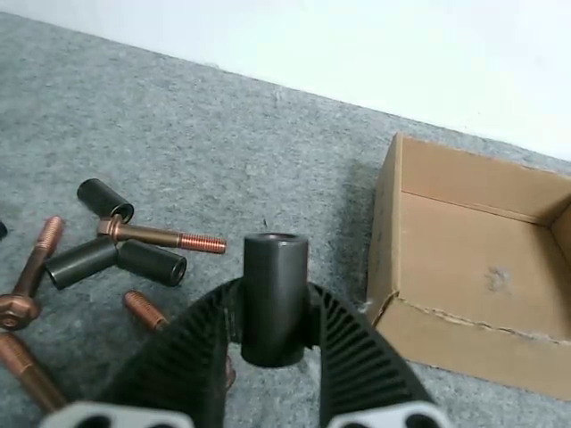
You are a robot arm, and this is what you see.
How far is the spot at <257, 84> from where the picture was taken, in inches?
17.0 in
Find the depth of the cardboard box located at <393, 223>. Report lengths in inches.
8.7 in
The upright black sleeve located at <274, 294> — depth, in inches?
4.6 in
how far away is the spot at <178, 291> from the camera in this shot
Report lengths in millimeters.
228 mm
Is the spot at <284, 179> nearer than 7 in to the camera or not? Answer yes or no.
no
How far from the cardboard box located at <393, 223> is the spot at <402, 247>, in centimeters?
6.7 cm
